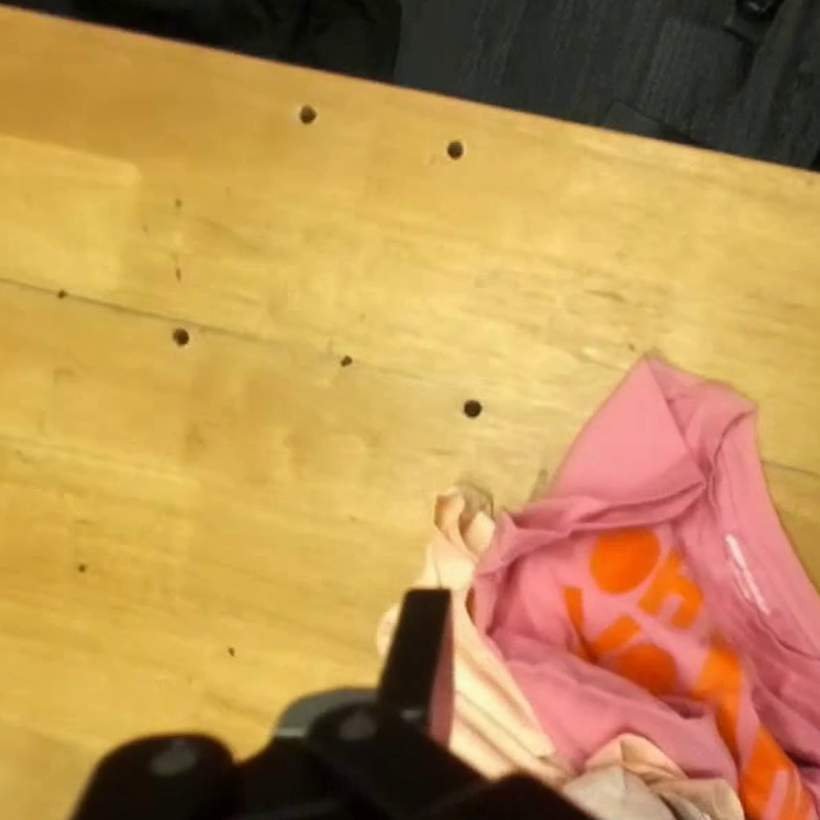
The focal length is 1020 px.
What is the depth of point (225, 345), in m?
0.536
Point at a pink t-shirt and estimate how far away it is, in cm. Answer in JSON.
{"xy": [661, 626], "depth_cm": 46.5}
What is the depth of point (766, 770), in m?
0.441
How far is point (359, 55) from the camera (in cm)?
145.4
